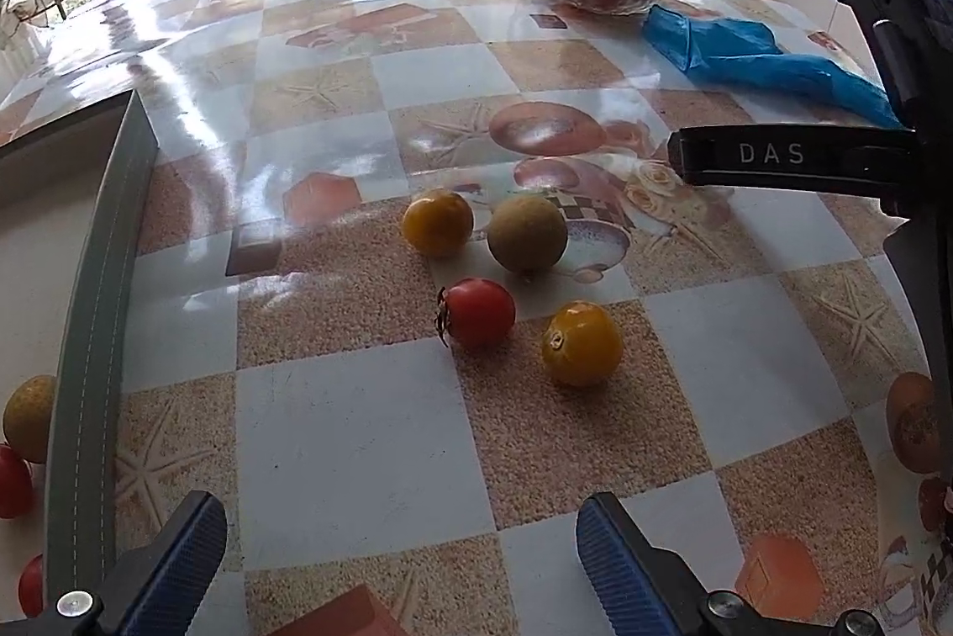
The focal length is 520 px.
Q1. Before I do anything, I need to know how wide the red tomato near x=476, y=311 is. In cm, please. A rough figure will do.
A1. approximately 2 centimetres

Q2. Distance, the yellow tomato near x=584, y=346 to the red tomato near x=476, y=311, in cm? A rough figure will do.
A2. approximately 3 centimetres

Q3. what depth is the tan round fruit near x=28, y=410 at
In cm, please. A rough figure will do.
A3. approximately 12 centimetres

